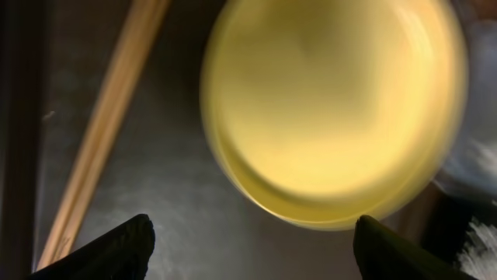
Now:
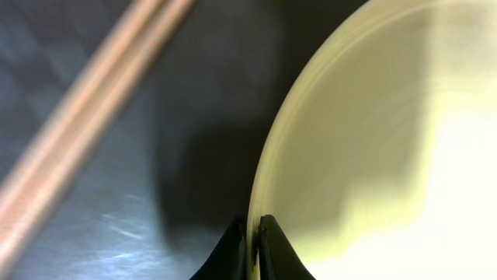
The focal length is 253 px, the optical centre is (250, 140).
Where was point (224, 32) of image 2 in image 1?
[189, 21]
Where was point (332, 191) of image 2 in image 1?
[273, 102]
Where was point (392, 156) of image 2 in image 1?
[305, 75]
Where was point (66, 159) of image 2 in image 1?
[119, 112]
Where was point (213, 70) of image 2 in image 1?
[188, 45]
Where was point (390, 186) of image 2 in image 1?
[308, 93]
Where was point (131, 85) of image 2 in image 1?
[145, 63]
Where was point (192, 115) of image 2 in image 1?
[182, 73]
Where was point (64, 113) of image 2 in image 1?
[112, 86]
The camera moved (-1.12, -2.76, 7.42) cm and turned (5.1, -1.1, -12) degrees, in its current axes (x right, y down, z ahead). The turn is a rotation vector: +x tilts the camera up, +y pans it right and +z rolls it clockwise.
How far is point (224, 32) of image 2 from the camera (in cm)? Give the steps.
Match in image 1: (189, 21)
Lens distortion: small
Corrected for the turn = (189, 21) rotated by (-5.1, 1.1, 12) degrees = (219, 39)
Shift in y = 39 - 32 = 7 px, too small to triangulate
Estimated depth ≈ 9.1 cm
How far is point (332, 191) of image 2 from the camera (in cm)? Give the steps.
Match in image 1: (273, 102)
Lens distortion: small
Corrected for the turn = (273, 102) rotated by (-5.1, 1.1, 12) degrees = (283, 131)
Shift in y = 131 - 191 = -60 px
Pixels from centre = 131 - 140 = -9 px
Depth = (focal length * move down - pixels from centre * move ahead) / shift = (253 * (-2.76) - (-9) * 7.42) / (-60) = (-698.28 - (-66.78)) / (-60) = -631.5 / (-60) = 10.5 cm
